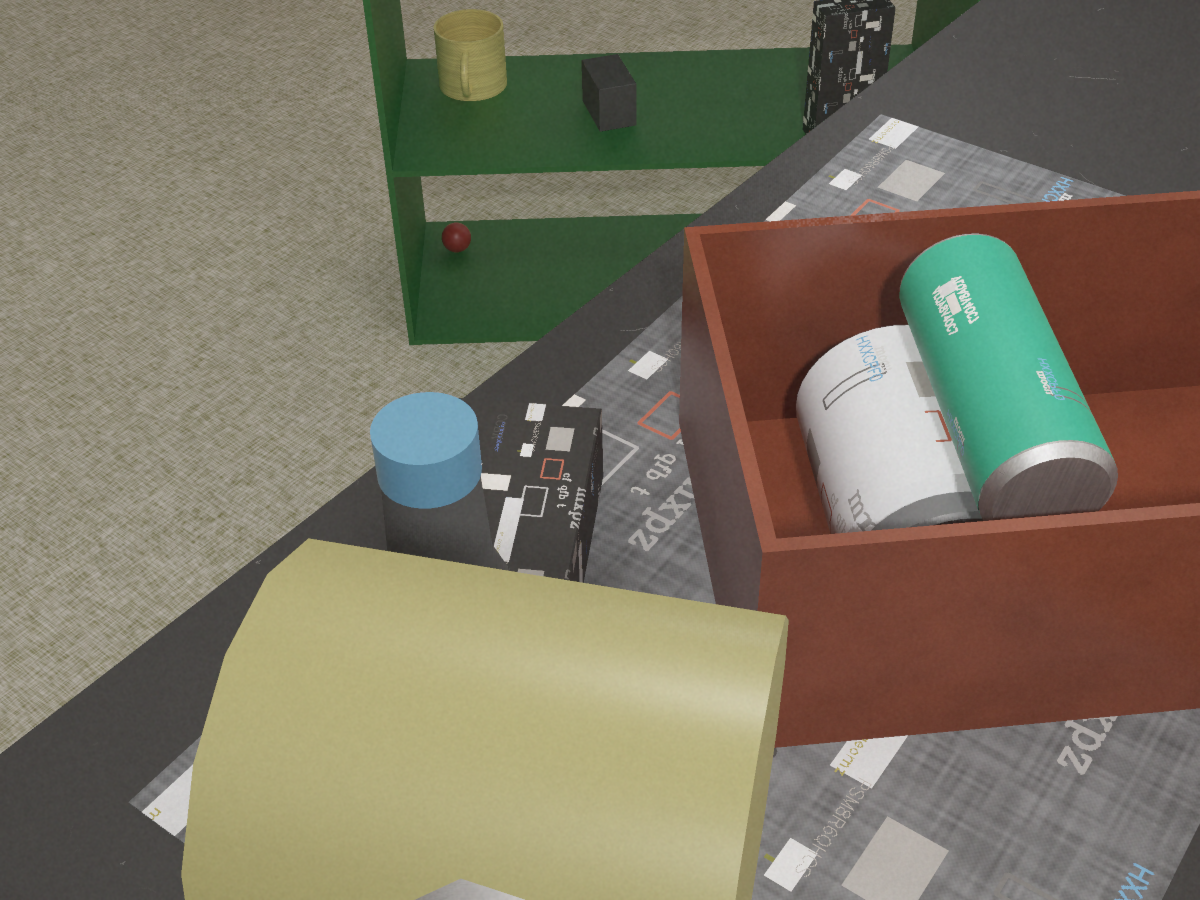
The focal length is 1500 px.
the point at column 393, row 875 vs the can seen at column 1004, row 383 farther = can seen at column 1004, row 383
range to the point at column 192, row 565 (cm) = 174.9
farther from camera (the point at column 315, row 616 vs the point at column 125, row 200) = point at column 125, row 200
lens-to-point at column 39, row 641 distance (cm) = 167.0
